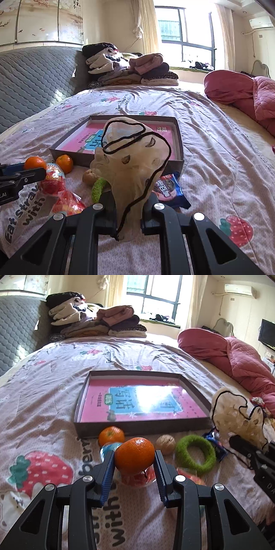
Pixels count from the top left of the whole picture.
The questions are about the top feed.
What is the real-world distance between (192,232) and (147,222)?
29 mm

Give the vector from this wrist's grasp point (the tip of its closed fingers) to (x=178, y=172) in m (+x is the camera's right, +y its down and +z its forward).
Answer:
(0.080, 0.014, 0.087)

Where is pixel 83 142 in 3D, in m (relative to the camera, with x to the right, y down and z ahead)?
(-0.151, 0.011, 0.346)

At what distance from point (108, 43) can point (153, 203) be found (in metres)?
1.763

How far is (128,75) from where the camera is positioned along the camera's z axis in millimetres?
1308

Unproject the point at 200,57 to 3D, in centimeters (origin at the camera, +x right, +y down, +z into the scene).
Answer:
(171.5, -218.4, 274.5)

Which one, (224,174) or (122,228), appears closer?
(122,228)

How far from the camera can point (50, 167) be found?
17.5 cm

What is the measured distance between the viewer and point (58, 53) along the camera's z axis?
2.891ft

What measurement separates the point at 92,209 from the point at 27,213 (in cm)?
20.4

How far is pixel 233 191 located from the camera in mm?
176

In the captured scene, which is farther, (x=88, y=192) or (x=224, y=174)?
(x=224, y=174)

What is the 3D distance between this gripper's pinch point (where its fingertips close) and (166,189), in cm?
7.2

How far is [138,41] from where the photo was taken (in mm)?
2222

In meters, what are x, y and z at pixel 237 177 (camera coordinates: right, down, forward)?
(0.211, 0.077, 0.203)

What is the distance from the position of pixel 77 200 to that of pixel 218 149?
326 mm

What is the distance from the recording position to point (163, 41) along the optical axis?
8.849 feet

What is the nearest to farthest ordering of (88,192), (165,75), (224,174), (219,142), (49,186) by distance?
(49,186)
(88,192)
(224,174)
(219,142)
(165,75)

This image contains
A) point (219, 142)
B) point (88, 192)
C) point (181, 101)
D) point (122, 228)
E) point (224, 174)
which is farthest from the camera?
point (181, 101)

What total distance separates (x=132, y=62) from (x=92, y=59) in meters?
0.486

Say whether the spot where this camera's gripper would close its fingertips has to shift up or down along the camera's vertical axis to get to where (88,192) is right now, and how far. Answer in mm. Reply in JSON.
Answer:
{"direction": "down", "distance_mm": 45}

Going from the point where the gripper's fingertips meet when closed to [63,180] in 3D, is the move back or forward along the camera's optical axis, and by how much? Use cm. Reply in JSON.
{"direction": "forward", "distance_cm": 5.3}

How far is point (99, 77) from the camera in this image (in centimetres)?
133.9

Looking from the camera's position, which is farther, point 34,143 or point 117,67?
point 117,67

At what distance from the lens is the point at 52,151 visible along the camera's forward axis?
0.862ft

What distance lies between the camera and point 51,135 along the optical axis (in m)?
0.388

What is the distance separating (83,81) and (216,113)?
52.12 inches
